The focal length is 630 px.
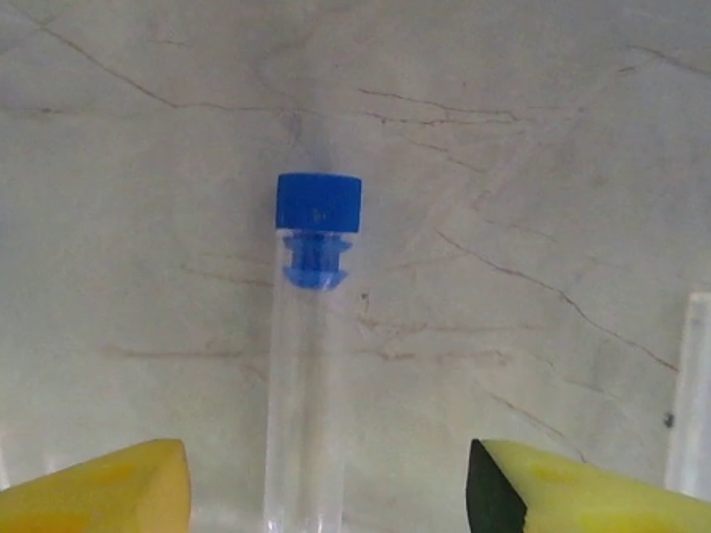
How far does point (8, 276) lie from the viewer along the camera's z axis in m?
0.118

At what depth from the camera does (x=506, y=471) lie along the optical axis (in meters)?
0.080

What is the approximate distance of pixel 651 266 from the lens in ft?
0.413

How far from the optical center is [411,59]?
0.120 m

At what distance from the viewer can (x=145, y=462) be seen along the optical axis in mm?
81

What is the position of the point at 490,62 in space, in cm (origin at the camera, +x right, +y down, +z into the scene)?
(2.6, -4.0, 12.1)

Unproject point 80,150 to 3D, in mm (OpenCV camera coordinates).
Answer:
(-54, -23, 117)

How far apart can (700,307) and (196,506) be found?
10.7cm

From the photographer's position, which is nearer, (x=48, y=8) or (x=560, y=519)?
(x=560, y=519)

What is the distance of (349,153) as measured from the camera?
12.1cm

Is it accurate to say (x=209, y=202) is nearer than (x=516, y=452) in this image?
No

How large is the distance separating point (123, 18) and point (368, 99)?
0.164 ft

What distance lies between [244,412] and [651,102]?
0.100 metres

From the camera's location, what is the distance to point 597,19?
12.2 centimetres

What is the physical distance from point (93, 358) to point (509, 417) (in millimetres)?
83

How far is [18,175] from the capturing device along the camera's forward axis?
117mm

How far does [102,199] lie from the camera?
0.118 m

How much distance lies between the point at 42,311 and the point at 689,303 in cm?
12.7

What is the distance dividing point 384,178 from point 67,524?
7.9 cm

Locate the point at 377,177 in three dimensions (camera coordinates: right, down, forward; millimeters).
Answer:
(4, -17, 121)
